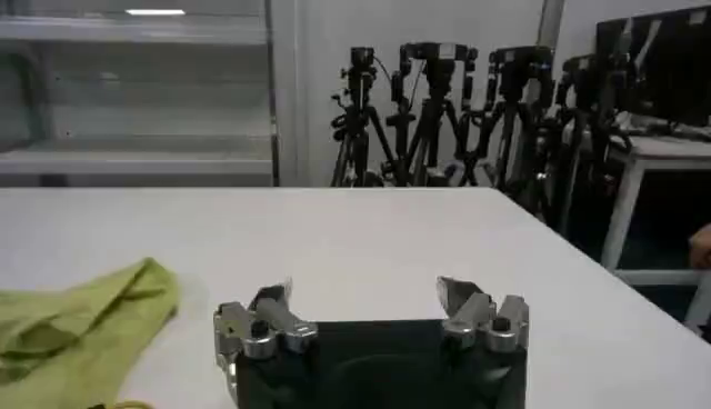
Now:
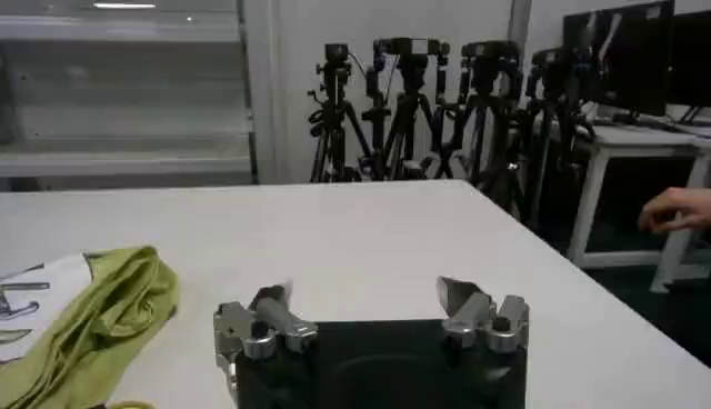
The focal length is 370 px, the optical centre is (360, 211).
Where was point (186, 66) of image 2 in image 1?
[212, 68]
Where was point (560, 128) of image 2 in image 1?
[592, 138]
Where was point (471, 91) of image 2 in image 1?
[499, 98]
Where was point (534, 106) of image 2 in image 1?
[565, 114]
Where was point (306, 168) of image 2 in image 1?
[327, 172]
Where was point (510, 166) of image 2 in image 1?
[538, 175]
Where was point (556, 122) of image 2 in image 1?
[587, 132]
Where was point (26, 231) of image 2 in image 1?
[47, 227]
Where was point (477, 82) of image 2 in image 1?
[505, 89]
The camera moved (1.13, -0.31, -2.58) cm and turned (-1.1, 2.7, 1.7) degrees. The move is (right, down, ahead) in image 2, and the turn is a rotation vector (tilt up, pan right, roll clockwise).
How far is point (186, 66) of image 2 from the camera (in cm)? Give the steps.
Match in image 1: (212, 68)
Lens distortion: small
Without the rotation = (212, 68) rotated by (1.1, -2.7, -1.7) degrees = (186, 62)
Shift in y = 62 - 66 = -4 px, too small to triangulate
Depth by eye ≈ 133.3 cm
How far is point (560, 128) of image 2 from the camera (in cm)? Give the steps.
Match in image 1: (592, 138)
Lens distortion: small
Without the rotation = (592, 138) rotated by (1.1, -2.7, -1.7) degrees = (567, 126)
Shift in x = 567 - 560 = 7 px, too small to triangulate
Depth by eye ≈ 123.0 cm
